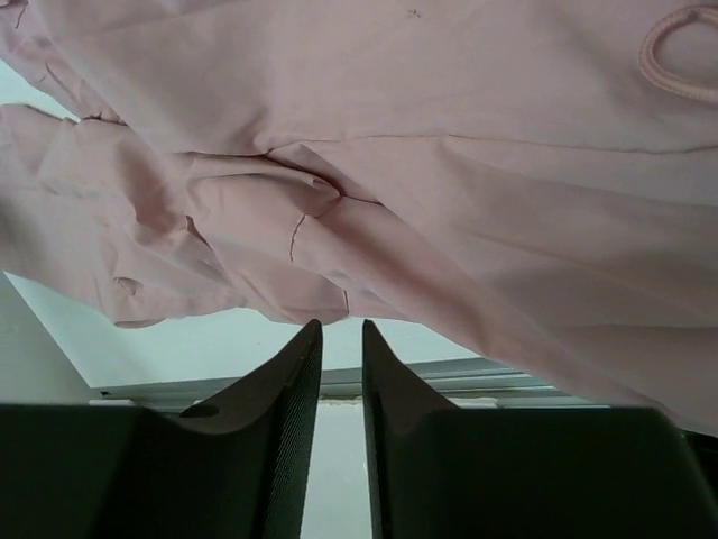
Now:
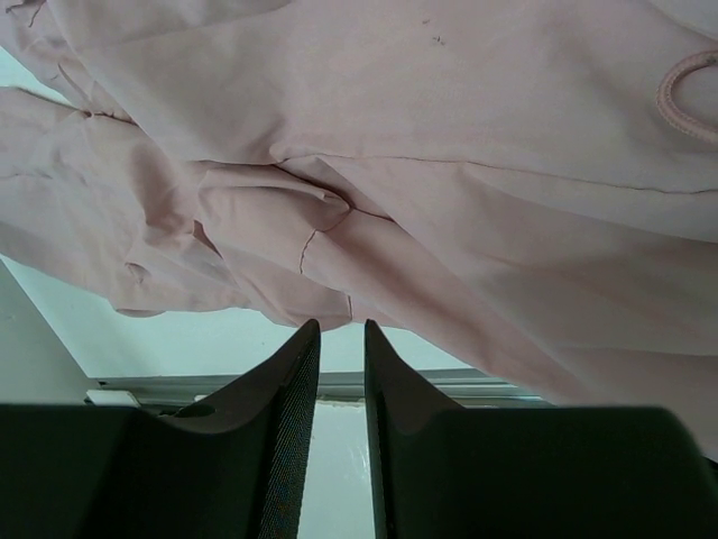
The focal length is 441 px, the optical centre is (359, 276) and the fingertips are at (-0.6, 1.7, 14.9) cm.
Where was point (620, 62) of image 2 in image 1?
[601, 22]
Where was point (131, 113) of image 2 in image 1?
[114, 107]
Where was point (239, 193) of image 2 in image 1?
[227, 182]
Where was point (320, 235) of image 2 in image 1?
[309, 219]
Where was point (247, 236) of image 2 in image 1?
[236, 226]
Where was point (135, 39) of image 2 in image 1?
[114, 29]
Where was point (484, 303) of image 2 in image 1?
[477, 284]
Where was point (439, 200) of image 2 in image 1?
[422, 177]
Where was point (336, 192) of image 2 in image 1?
[324, 178]
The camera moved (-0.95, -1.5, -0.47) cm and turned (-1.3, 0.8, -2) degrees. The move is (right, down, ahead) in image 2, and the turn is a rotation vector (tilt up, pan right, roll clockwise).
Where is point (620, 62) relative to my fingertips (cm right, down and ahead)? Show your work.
Match in image 1: (601, 22)
Lens distortion: small
Without the rotation = (601, 22) rotated by (1.3, -0.8, 2) degrees = (605, 19)
Parallax in y = 19 - 62 = -43 px
Pixels from centre = 19 - 276 = -257 px
Depth = (focal length × move down - pixels from centre × move ahead) / parallax = (441 × (-1.5) - (-257) × (-0.47)) / (-43) = (-661.5 - 120.79) / (-43) = -782.29 / (-43) = 18.2 cm
Right of the camera ≈ 11.0 cm
Down from the camera ≈ -9.0 cm
From the fingertips = (right, down, depth) - fingertips = (11.0, -9.0, 18.2) - (-0.6, 1.7, 14.9) = (11.6, -10.7, 3.3) cm
Between the fingers? no
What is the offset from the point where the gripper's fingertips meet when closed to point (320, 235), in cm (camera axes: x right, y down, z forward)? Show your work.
Match in image 1: (309, 219)
Lens distortion: small
Without the rotation = (309, 219) rotated by (1.3, -0.8, 2) degrees = (305, 207)
Parallax in y = 207 - 235 = -28 px
Pixels from centre = 207 - 276 = -69 px
Depth = (focal length × move down - pixels from centre × move ahead) / parallax = (441 × (-1.5) - (-69) × (-0.47)) / (-28) = (-661.5 - 32.43) / (-28) = -693.93 / (-28) = 24.8 cm
Right of the camera = (x - centre x) × depth / focal length = (320 - 359) × 24.8 / 441 = -2.2 cm
Down from the camera = (y - centre y) × depth / focal length = (235 - 276) × 24.8 / 441 = -2.3 cm
From the fingertips = (right, down, depth) - fingertips = (-2.2, -2.3, 24.8) - (-0.6, 1.7, 14.9) = (-1.6, -4.0, 9.9) cm
Between the fingers? no
